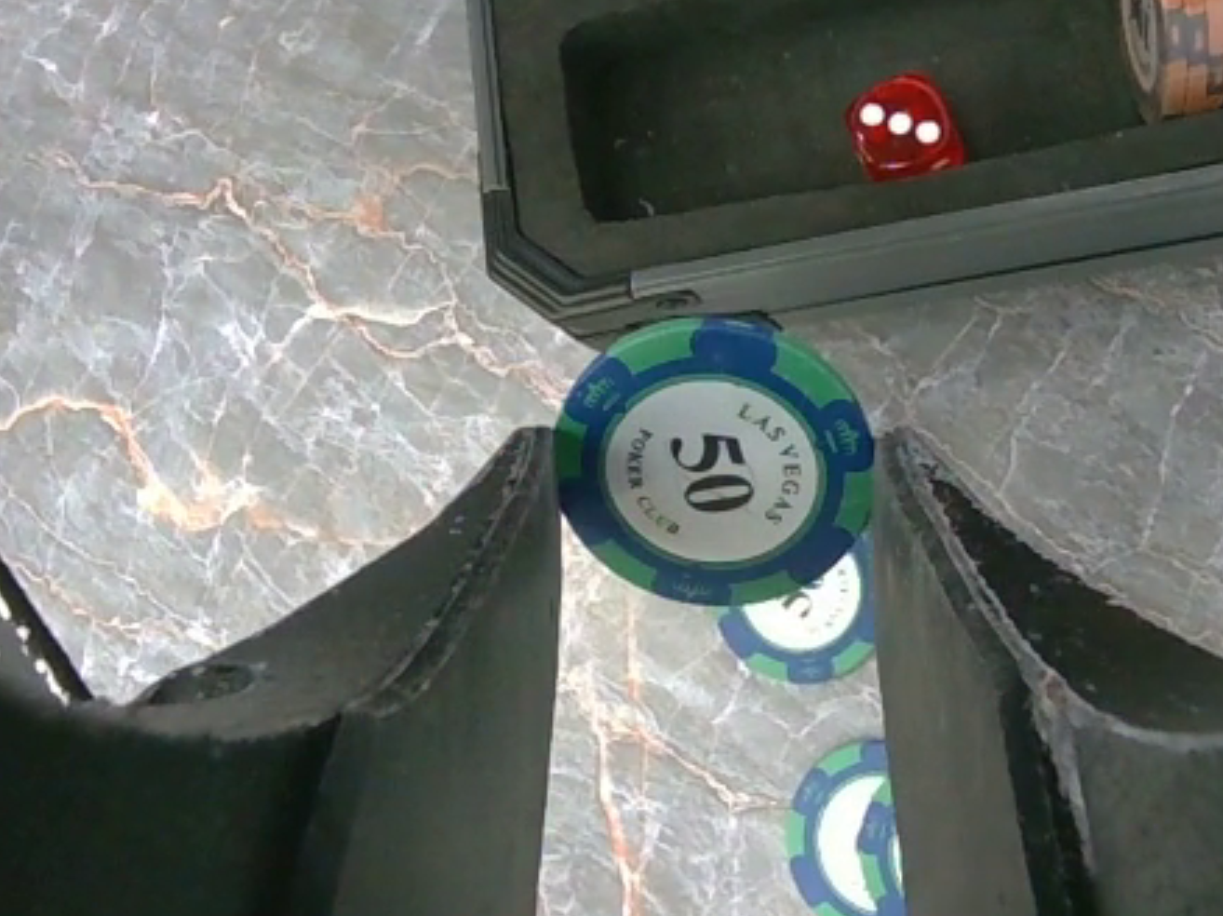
1. So how far away from us is the red die at pixel x=908, y=141 in this picture? Use centimetres.
21.8
2. What's the camera's distance to the black case at pixel x=677, y=60? Use centimetres.
24.3
3. The red die at pixel x=908, y=141 less wide than 4 cm? (Y/N)
Y.
4. How much is the distance from the black case at pixel x=677, y=60 to the red die at pixel x=908, y=141? Use centimetres.
5.3
